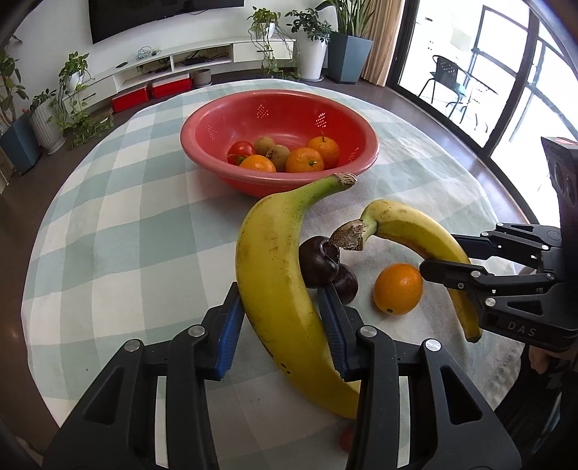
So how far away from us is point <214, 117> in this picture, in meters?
0.224 m

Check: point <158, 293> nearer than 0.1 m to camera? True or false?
false

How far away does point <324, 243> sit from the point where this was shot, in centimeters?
11.7 cm

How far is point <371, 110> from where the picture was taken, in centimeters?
37.7 cm

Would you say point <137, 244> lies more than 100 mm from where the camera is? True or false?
true

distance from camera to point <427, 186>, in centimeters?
24.8 cm

